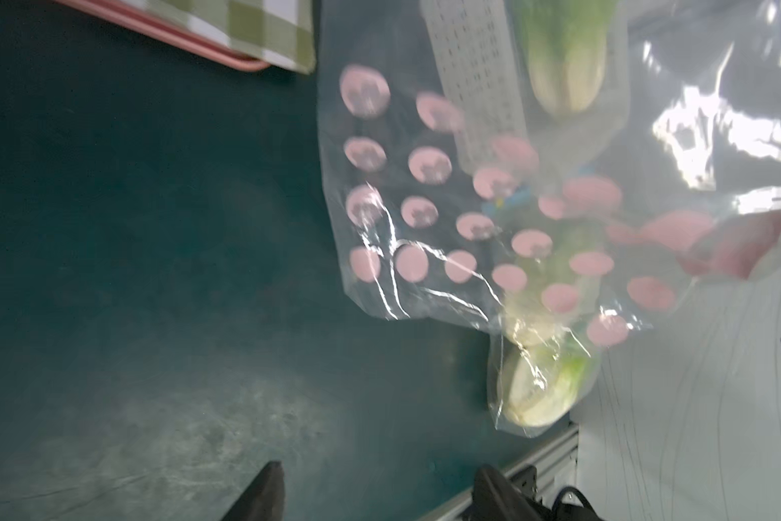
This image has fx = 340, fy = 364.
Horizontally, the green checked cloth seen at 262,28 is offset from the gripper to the left.
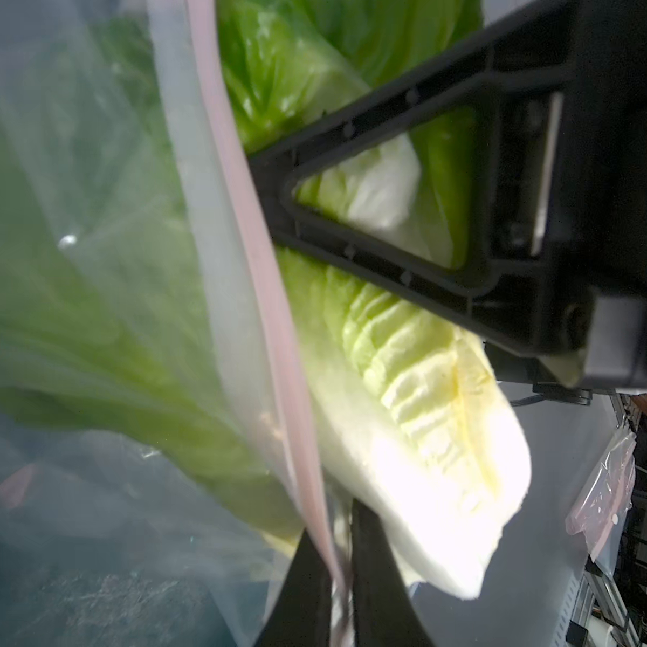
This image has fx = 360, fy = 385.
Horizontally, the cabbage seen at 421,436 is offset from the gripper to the right.
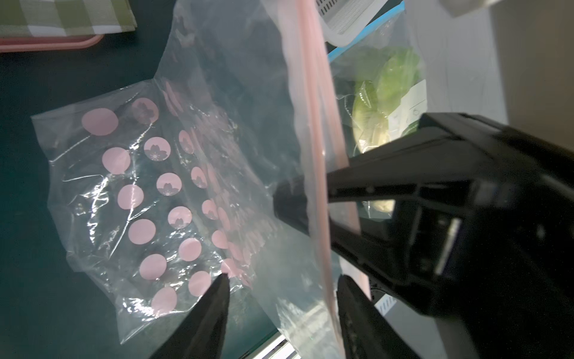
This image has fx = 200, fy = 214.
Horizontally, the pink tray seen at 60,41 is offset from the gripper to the left.
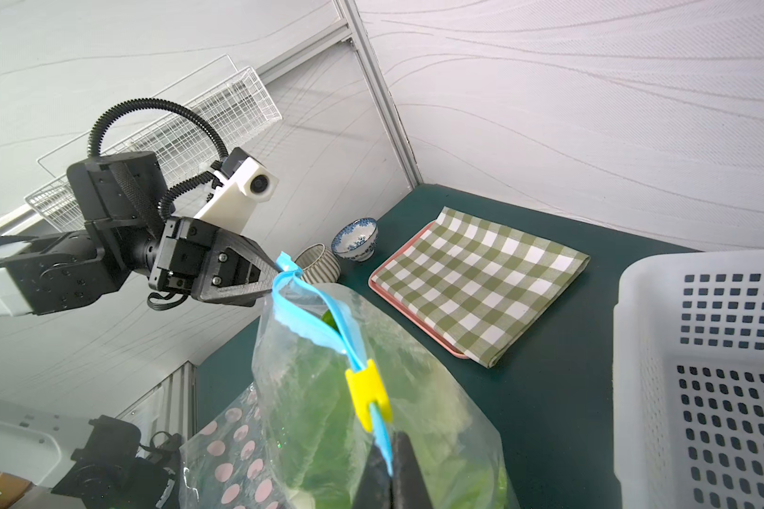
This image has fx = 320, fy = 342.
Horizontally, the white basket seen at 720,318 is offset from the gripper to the right.
